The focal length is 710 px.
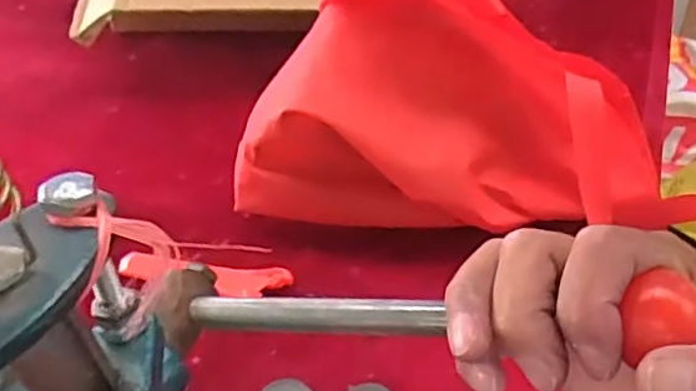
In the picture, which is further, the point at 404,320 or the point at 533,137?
the point at 533,137

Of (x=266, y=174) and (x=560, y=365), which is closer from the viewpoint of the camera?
(x=560, y=365)

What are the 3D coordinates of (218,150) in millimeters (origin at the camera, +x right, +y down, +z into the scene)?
(-116, -42, 702)

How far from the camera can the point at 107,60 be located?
34.33 inches

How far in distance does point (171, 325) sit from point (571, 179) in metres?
0.328

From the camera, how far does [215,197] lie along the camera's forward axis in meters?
0.642

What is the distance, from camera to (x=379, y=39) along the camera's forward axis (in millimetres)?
535

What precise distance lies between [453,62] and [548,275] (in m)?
0.319

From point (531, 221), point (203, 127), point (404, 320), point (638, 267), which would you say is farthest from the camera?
point (203, 127)

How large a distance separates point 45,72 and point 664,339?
81.2 centimetres

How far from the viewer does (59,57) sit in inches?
35.20

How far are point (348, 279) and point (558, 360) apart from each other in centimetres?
33.4

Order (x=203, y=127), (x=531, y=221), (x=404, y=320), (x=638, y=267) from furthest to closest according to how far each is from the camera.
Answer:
(x=203, y=127), (x=531, y=221), (x=404, y=320), (x=638, y=267)

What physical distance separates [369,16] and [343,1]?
0.126 feet

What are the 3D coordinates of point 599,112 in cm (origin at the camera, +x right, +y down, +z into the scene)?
(18.0, -6.0, 49.1)

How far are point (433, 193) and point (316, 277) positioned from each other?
0.109 metres

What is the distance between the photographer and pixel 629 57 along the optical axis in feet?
2.500

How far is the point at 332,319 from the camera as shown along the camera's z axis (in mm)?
278

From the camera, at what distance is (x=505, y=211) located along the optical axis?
0.519m

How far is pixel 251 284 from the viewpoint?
54.2 cm

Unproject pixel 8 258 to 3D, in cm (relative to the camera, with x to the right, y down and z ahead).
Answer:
(-8.5, 1.6, 20.2)

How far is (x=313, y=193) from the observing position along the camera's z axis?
56.3 cm
